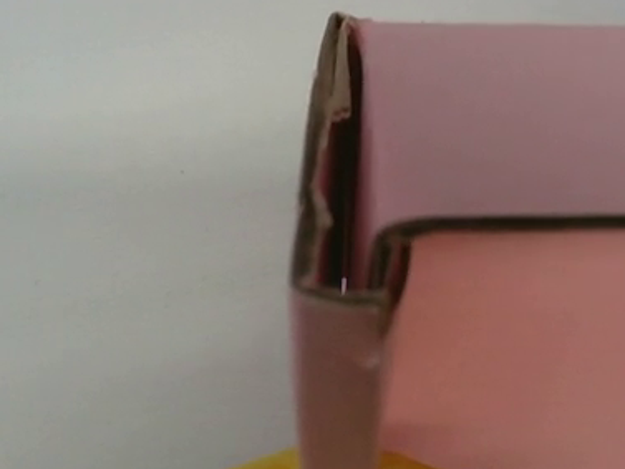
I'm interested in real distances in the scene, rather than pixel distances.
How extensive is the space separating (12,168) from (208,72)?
0.09 meters

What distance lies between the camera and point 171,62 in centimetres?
28.0

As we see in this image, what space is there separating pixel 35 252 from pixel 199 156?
66mm

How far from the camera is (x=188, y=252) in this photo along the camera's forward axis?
0.729ft

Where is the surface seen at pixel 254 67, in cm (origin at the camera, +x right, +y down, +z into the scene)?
(-2.4, -7.0, 27.6)

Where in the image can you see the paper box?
[620,393]

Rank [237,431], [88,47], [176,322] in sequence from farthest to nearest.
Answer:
[88,47] > [176,322] > [237,431]

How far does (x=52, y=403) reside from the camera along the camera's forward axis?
0.633ft

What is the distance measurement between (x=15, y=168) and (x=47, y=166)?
0.01 metres

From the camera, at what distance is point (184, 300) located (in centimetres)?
21.1

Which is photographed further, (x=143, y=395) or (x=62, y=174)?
(x=62, y=174)

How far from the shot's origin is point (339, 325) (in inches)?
1.50

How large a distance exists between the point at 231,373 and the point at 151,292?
0.132 ft

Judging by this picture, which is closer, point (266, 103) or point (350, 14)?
point (266, 103)

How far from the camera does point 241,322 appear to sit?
206 millimetres

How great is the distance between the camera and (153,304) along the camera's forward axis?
0.692 feet

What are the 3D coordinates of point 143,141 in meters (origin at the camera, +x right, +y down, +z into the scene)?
(-0.064, -0.035, 0.253)

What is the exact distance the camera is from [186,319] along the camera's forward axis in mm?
207
